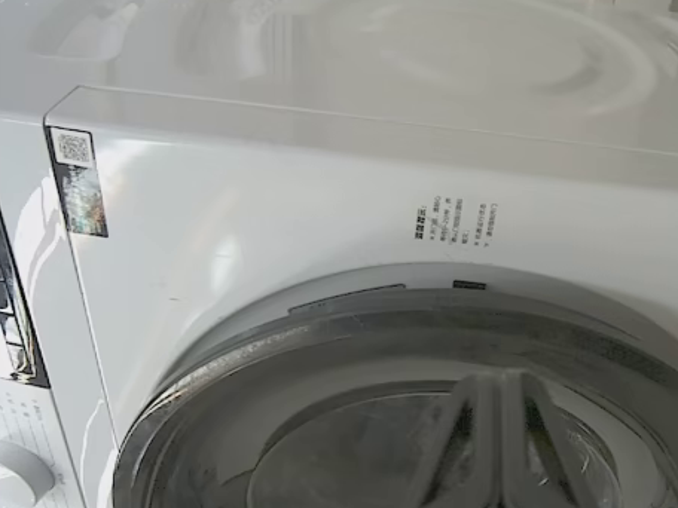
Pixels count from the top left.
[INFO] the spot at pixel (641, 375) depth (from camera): 39.2 cm
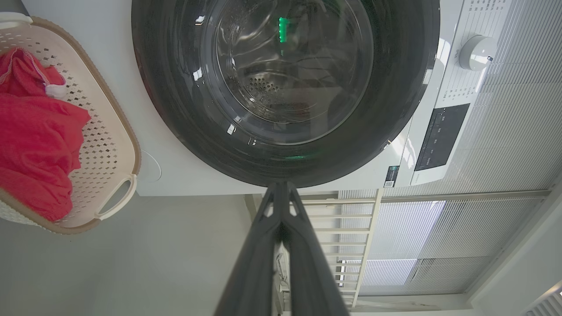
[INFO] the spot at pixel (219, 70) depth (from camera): 41.3 cm
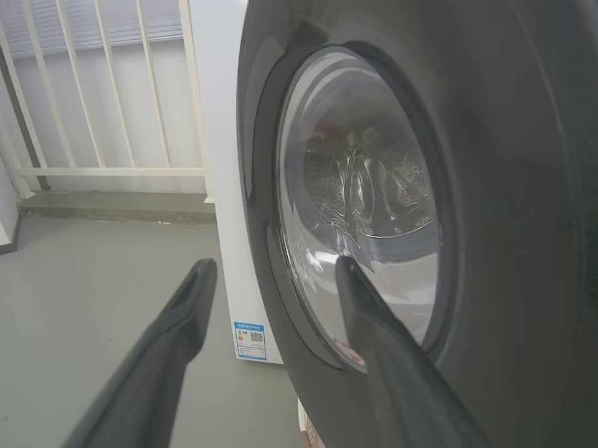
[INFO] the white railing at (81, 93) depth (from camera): 117.5 cm
